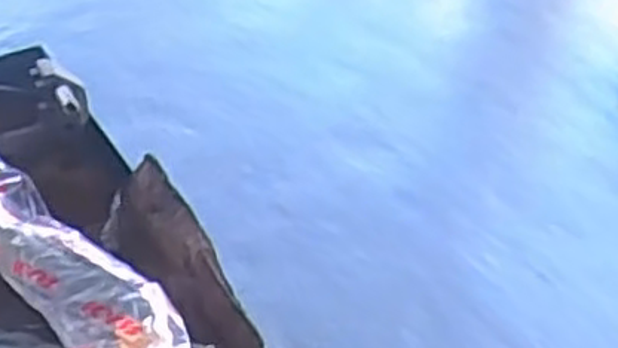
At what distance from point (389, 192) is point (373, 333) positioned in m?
0.397

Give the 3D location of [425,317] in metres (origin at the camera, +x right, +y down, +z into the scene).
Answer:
(0.230, 0.286, 1.949)

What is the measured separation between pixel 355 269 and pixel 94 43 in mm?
947

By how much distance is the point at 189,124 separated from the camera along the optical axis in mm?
2271

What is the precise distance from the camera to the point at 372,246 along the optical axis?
6.770 ft

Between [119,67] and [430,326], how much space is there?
1030mm

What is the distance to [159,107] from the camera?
7.612 feet

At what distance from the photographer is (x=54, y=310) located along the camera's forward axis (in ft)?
2.246

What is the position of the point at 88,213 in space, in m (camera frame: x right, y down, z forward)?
(-0.207, 0.037, 0.893)

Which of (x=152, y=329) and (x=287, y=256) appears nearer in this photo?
(x=152, y=329)

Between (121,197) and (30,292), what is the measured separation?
14.5 centimetres

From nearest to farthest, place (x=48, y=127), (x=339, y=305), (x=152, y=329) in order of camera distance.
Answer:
(x=152, y=329) < (x=48, y=127) < (x=339, y=305)

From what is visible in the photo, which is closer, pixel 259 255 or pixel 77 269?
pixel 77 269

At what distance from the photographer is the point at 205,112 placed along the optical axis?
2.312m

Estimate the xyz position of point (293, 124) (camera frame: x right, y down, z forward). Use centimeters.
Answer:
(-3.9, -11.8, 232.2)

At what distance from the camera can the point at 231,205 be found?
2.106m

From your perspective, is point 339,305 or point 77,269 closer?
point 77,269

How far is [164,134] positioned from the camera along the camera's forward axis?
2.242m

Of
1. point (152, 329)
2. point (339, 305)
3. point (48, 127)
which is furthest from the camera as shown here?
point (339, 305)

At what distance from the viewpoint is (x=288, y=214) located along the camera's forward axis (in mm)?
2107

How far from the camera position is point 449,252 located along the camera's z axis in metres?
2.063

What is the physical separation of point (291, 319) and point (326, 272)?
18.2 centimetres

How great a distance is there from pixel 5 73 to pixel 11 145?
6.7 centimetres
